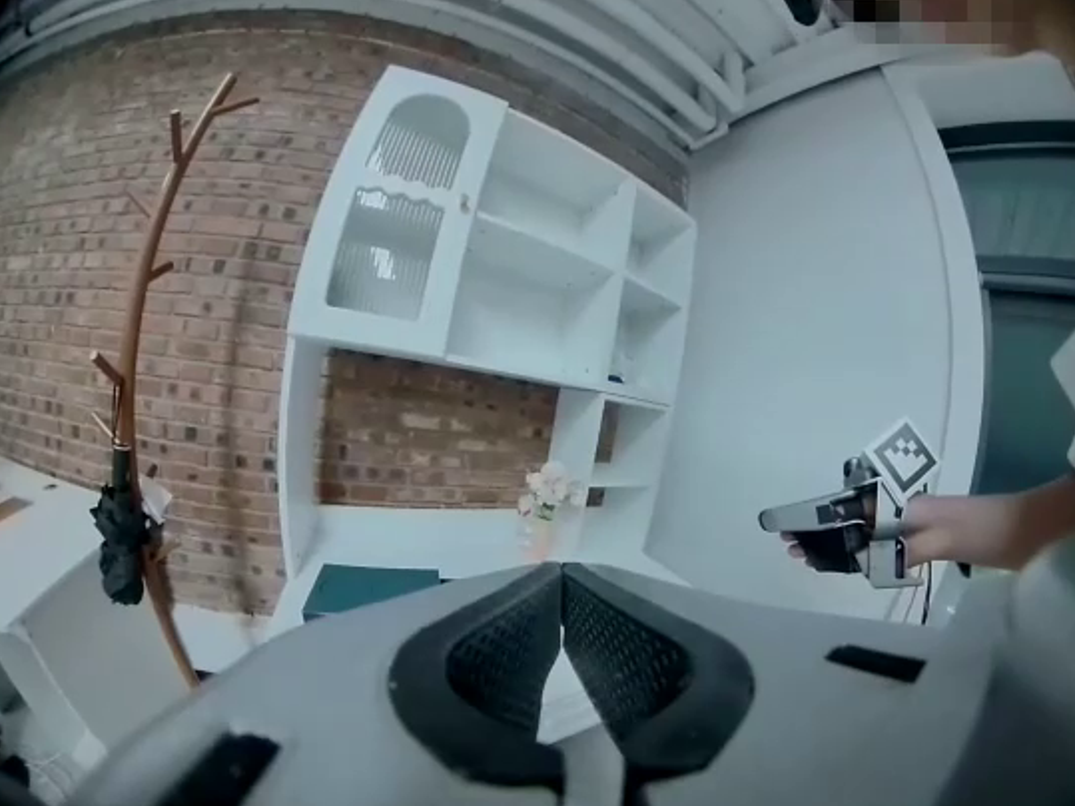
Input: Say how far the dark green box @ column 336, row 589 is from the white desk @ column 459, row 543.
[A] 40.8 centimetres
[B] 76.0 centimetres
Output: [A]
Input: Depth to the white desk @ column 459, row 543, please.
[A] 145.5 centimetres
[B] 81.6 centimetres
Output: [B]
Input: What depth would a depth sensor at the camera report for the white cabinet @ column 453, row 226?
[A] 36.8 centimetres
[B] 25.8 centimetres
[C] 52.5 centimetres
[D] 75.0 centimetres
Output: [C]
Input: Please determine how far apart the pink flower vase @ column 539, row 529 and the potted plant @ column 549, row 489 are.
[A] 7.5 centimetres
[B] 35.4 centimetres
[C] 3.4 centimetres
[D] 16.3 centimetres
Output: [D]
